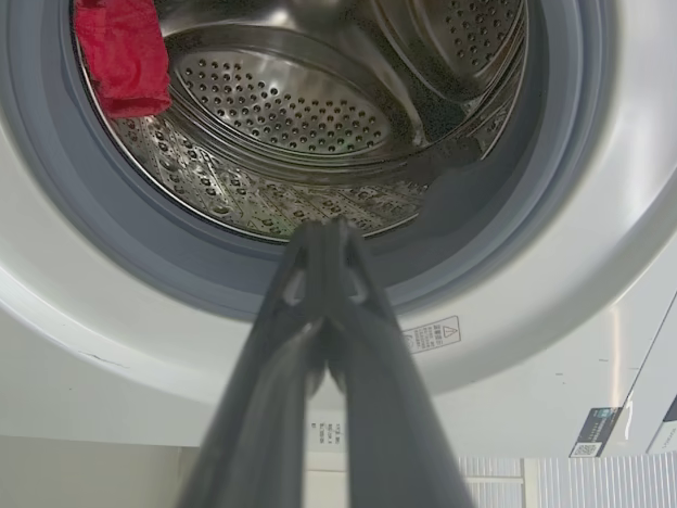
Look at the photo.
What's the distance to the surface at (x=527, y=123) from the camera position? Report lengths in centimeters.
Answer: 31
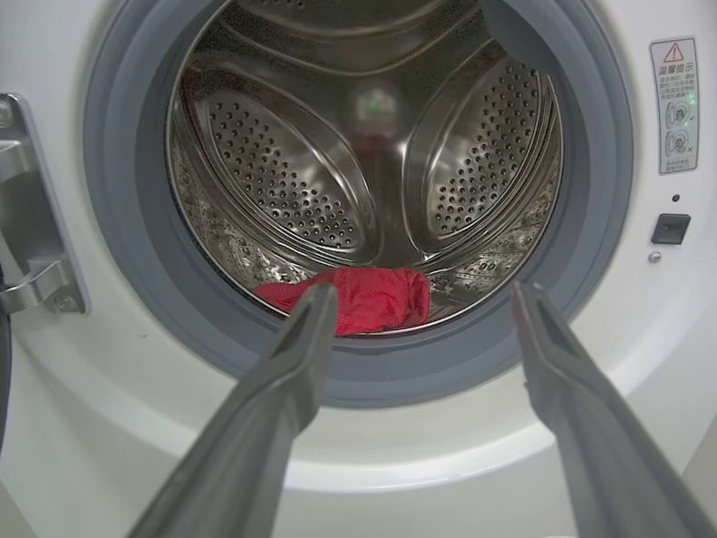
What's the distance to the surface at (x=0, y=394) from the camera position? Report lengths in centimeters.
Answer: 29
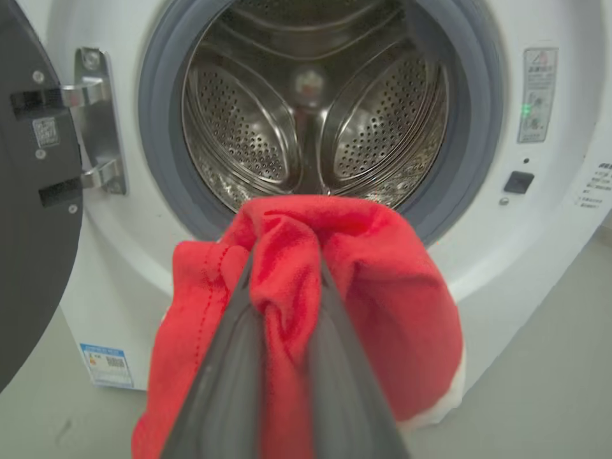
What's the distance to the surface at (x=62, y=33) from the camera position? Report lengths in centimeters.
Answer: 24
